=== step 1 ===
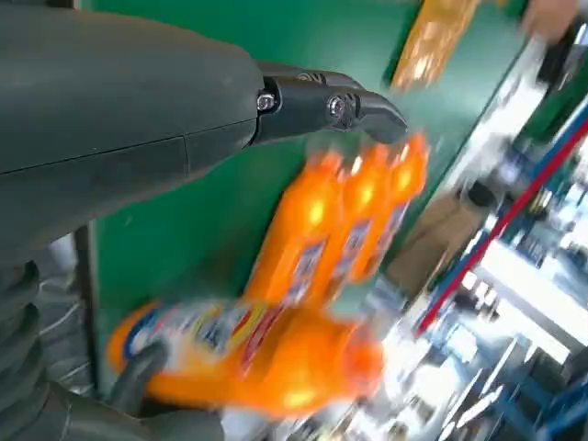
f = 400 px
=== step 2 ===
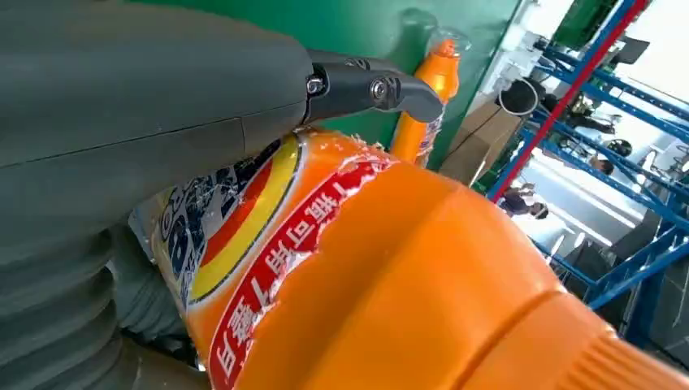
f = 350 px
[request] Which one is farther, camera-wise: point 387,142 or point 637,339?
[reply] Point 637,339.
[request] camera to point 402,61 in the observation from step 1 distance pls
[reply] ~17.1 inches.
